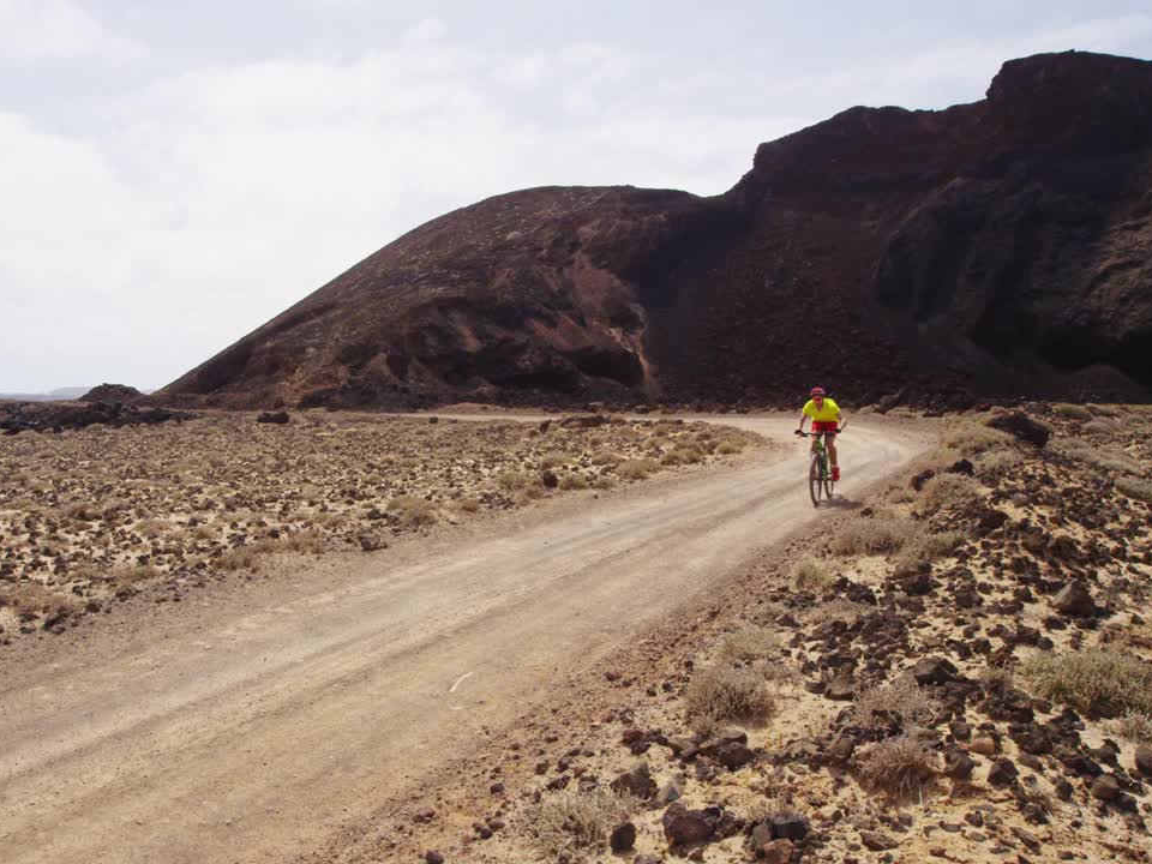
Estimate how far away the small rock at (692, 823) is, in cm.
484.4
